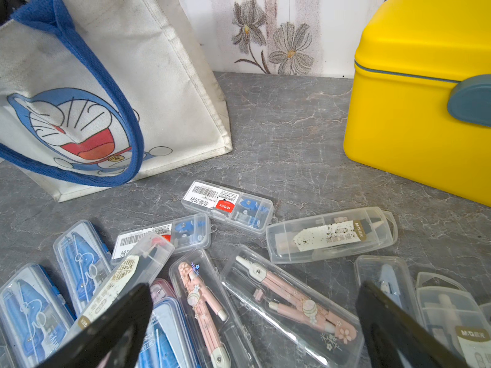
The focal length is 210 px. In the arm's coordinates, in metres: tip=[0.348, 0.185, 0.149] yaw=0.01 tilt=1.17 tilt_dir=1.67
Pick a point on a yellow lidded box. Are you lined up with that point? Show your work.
Yellow lidded box: at (429, 128)
Going straight down, the gripper lands at: (280, 333)
Error right in the image ≈ 0.156 m
Error up in the image ≈ 0.133 m
Image right, in the arm's axes = (cos(yaw), sin(yaw)) = (cos(0.01), sin(0.01)) = (1.000, 0.010)
Image up, in the arm's axes = (-sin(yaw), cos(yaw)) = (-0.010, 1.000)
Move = error right × image right + error up × image up = 0.156 × (1.000, 0.010) + 0.133 × (-0.010, 1.000) = (0.155, 0.135) m
New position = tip + move = (0.348, 0.185) + (0.155, 0.135) = (0.503, 0.320) m
Distance to move = √(0.155² + 0.135²) = 0.206 m
Lined up (within 0.02 m)? 0.206 ≥ 0.02, so no
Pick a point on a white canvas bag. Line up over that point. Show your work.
White canvas bag: at (155, 80)
Going straight down, the gripper lands at: (280, 333)
Error right in the image ≈ -0.111 m
Error up in the image ≈ 0.213 m
Image right, in the arm's axes = (cos(yaw), sin(yaw)) = (cos(0.01), sin(0.01)) = (1.000, 0.010)
Image up, in the arm's axes = (-sin(yaw), cos(yaw)) = (-0.010, 1.000)
Move = error right × image right + error up × image up = -0.111 × (1.000, 0.010) + 0.213 × (-0.010, 1.000) = (-0.113, 0.212) m
New position = tip + move = (0.348, 0.185) + (-0.113, 0.212) = (0.235, 0.397) m
Distance to move = √((-0.113)² + 0.212²) = 0.240 m
Lined up already (within 0.02 m)? 0.240 ≥ 0.02, so no
